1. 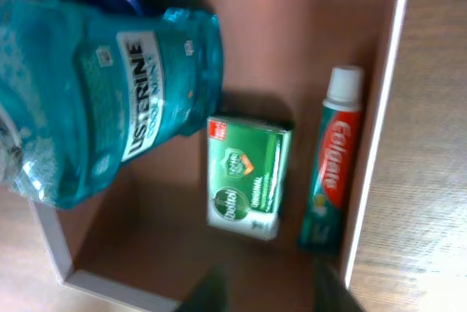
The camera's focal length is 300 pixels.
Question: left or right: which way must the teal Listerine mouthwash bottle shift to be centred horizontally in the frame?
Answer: Right.

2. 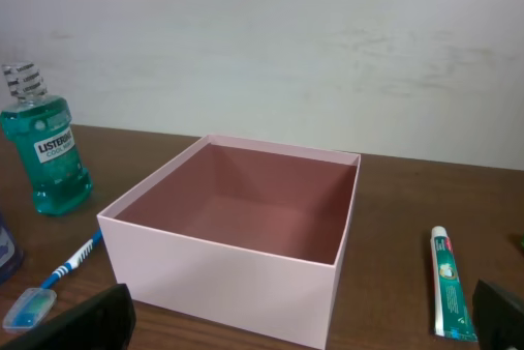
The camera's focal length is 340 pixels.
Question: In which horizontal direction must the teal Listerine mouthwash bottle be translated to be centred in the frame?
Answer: Right.

